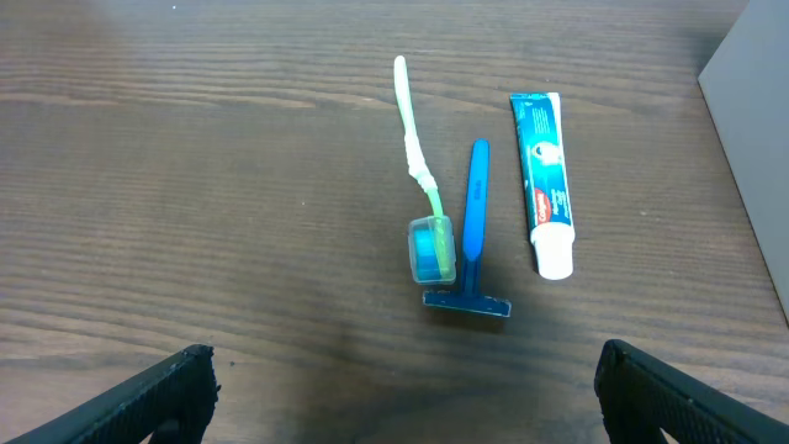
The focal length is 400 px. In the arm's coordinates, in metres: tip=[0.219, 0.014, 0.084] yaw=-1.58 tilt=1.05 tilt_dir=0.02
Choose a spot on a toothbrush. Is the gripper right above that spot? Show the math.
Toothbrush: pixel (417, 167)
Spot straight below the gripper: (402, 423)
Gap right in the image ≈ 0.010 m
Gap up in the image ≈ 0.144 m
Image right, in the arm's axes = (cos(yaw), sin(yaw)) = (cos(-1.58), sin(-1.58)) = (-0.009, -1.000)
Image up, in the arm's axes = (-sin(yaw), cos(yaw)) = (1.000, -0.009)
Move = gap right × image right + gap up × image up = 0.010 × (-0.009, -1.000) + 0.144 × (1.000, -0.009) = (0.144, -0.011) m
New position = tip + move = (0.219, 0.014) + (0.144, -0.011) = (0.363, 0.003) m
Length of the move = √(0.144² + (-0.011)²) = 0.144 m
Lined up (within 0.02 m)? 0.144 ≥ 0.02, so no
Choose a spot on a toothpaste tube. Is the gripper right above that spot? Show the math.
Toothpaste tube: pixel (535, 105)
Spot straight below the gripper: (402, 423)
Gap right in the image ≈ 0.085 m
Gap up in the image ≈ 0.182 m
Image right, in the arm's axes = (cos(yaw), sin(yaw)) = (cos(-1.58), sin(-1.58)) = (-0.009, -1.000)
Image up, in the arm's axes = (-sin(yaw), cos(yaw)) = (1.000, -0.009)
Move = gap right × image right + gap up × image up = 0.085 × (-0.009, -1.000) + 0.182 × (1.000, -0.009) = (0.181, -0.087) m
New position = tip + move = (0.219, 0.014) + (0.181, -0.087) = (0.400, -0.073) m
Length of the move = √(0.181² + (-0.087)²) = 0.201 m
Lined up (within 0.02 m)? 0.201 ≥ 0.02, so no
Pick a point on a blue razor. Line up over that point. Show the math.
Blue razor: pixel (466, 301)
Spot straight below the gripper: (402, 423)
Gap right in the image ≈ 0.032 m
Gap up in the image ≈ 0.052 m
Image right, in the arm's axes = (cos(yaw), sin(yaw)) = (cos(-1.58), sin(-1.58)) = (-0.009, -1.000)
Image up, in the arm's axes = (-sin(yaw), cos(yaw)) = (1.000, -0.009)
Move = gap right × image right + gap up × image up = 0.032 × (-0.009, -1.000) + 0.052 × (1.000, -0.009) = (0.052, -0.032) m
New position = tip + move = (0.219, 0.014) + (0.052, -0.032) = (0.271, -0.018) m
Length of the move = √(0.052² + (-0.032)²) = 0.061 m
Lined up to begin with (within 0.02 m)? 0.061 ≥ 0.02, so no
